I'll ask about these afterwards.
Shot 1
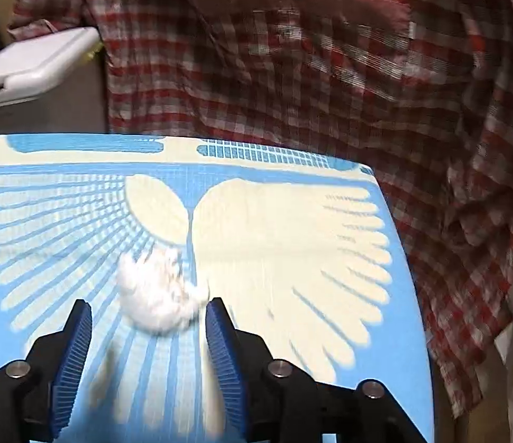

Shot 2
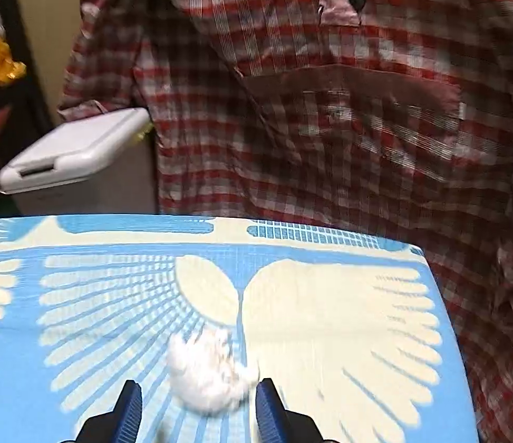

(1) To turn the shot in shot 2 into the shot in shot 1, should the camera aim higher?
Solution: No
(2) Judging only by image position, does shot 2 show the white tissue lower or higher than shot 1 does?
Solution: Lower
